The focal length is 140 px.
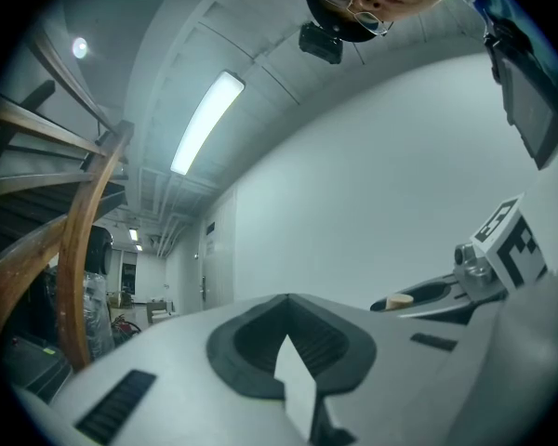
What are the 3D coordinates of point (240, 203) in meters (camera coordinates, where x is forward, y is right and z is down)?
(1.182, -0.332, -0.165)

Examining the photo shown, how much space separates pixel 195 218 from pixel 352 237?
219.4 cm

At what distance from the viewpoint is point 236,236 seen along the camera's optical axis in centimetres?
112.2

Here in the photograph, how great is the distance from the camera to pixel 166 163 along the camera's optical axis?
130.6 cm

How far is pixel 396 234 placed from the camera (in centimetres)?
43.2

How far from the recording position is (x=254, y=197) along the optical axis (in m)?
1.063

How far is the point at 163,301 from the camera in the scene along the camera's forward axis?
2.529 meters

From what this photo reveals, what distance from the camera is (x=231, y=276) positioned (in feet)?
3.534

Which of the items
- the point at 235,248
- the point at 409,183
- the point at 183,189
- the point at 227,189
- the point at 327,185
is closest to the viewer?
the point at 409,183

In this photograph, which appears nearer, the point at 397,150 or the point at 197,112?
the point at 397,150

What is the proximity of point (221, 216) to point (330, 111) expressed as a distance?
128.9 centimetres

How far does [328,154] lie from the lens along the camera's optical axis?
70.0cm

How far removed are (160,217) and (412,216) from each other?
2789 mm

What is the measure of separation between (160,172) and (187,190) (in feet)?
1.607

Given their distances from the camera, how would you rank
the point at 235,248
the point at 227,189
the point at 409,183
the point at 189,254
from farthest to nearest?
the point at 189,254 > the point at 227,189 > the point at 235,248 > the point at 409,183

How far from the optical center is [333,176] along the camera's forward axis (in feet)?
2.166

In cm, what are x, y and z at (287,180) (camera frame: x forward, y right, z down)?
(86.5, 5.5, -26.8)

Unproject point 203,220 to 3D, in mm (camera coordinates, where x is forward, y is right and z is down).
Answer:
(1750, -1008, -35)

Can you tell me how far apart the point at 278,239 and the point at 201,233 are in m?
1.353

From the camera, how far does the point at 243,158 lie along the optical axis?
1.345 m

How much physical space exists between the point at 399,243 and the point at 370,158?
401mm

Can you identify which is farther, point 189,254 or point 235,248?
point 189,254

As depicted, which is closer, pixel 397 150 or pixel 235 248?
pixel 397 150
